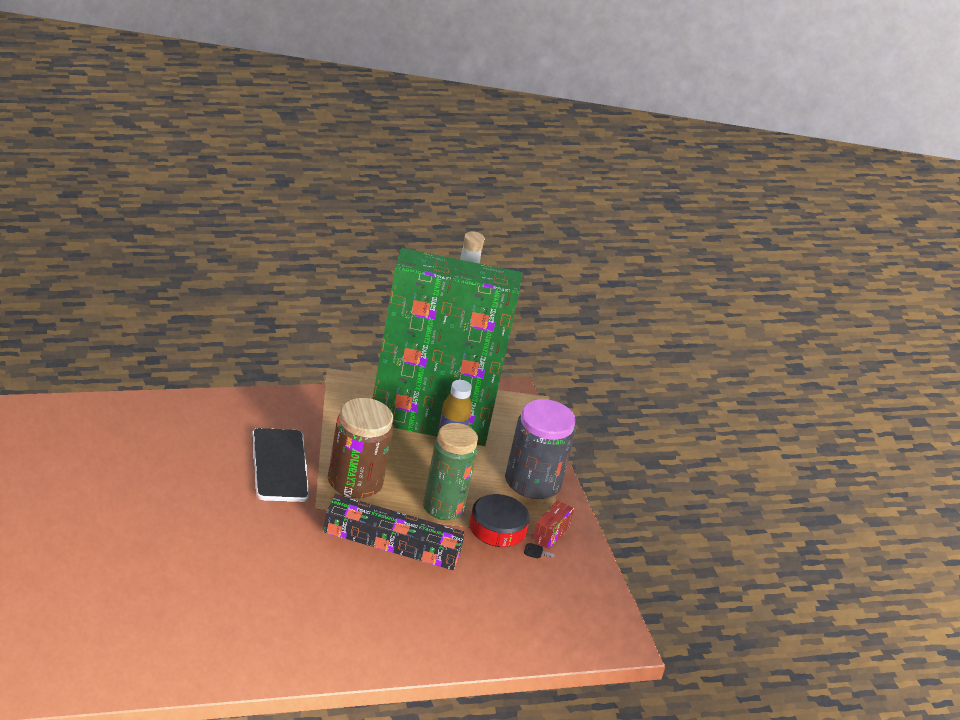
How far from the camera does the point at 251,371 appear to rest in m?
4.13

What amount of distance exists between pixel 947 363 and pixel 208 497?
2.28 meters

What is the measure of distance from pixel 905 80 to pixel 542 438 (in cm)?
271.5

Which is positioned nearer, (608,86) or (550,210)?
(550,210)

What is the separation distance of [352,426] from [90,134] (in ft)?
7.09

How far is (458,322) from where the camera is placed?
9.631ft

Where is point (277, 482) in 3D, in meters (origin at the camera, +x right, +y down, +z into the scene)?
(-0.296, 0.179, 2.903)

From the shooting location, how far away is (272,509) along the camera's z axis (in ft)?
9.40

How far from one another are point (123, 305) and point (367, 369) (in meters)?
0.54

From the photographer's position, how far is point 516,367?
14.096ft

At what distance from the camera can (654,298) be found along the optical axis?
15.113ft

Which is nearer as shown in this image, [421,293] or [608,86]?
[421,293]

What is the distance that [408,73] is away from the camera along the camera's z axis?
5271 mm

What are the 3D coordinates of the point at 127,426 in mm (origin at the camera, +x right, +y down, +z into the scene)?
(-526, 99, 2960)

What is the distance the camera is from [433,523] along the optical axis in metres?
2.84

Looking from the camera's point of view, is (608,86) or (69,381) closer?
(69,381)

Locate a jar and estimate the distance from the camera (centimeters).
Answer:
(450,471), 284.8 centimeters

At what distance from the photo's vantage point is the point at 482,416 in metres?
3.03
